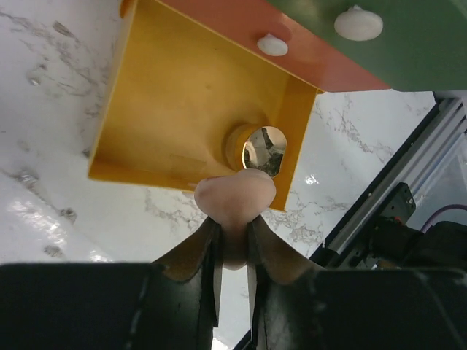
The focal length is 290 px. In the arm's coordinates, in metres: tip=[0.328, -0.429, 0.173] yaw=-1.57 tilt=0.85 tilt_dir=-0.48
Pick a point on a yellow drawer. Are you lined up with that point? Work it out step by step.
Yellow drawer: pixel (185, 85)
Where the gripper would land if it went straight down: (176, 181)
Error right in the image ≈ 0.024 m
Error up in the image ≈ 0.087 m
Image right, in the arm's axes = (cos(yaw), sin(yaw)) = (cos(-1.57), sin(-1.57)) = (0.001, -1.000)
Image up, in the arm's axes = (-sin(yaw), cos(yaw)) = (1.000, 0.001)
Move = error right * image right + error up * image up = 0.024 * (0.001, -1.000) + 0.087 * (1.000, 0.001) = (0.087, -0.024) m
Target = tip + move = (0.328, -0.429) + (0.087, -0.024) = (0.415, -0.453) m
Distance to move = sqrt(0.087^2 + (-0.024)^2) = 0.090 m
Lined up (within 0.02 m)? 0.090 >= 0.02, so no
